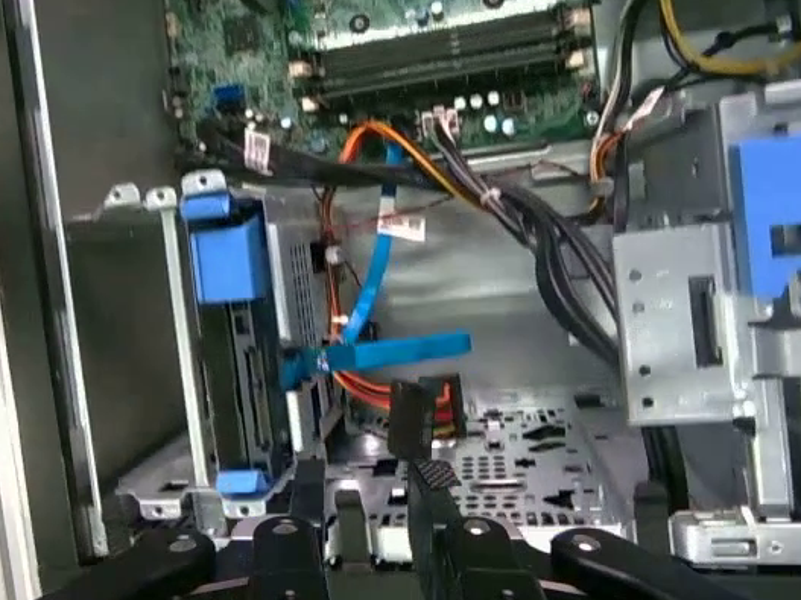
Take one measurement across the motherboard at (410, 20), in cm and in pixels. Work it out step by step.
Real size ≈ 24.3 cm
Endpoints: (167, 20), (592, 20)
Size in pixels = 592 - 167 = 425 px
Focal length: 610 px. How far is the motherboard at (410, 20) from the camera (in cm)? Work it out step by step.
Distance = focal length * real size / size in pixels = 610 * 24.3 / 425 = 34.9 cm
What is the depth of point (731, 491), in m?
0.20
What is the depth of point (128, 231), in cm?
31.4
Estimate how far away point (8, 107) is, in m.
0.22
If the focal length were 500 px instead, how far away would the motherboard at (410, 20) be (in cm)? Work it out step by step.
Distance = focal length * real size / size in pixels = 500 * 24.3 / 425 = 28.6 cm
